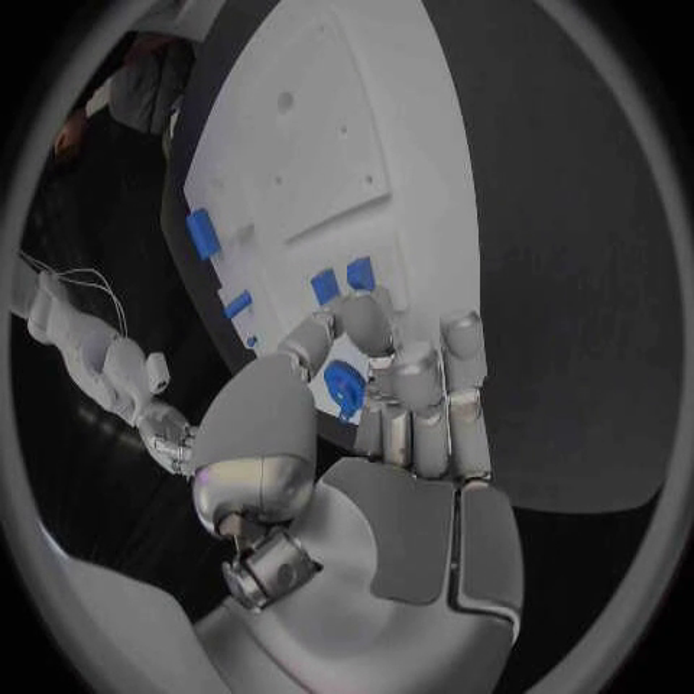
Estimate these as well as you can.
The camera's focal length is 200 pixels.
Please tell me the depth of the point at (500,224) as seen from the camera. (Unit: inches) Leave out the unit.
3.4
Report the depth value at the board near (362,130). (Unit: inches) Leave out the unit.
3.5
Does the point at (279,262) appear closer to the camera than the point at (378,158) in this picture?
no
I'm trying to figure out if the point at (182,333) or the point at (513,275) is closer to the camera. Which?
point at (513,275)
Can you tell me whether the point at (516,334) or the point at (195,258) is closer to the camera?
point at (516,334)
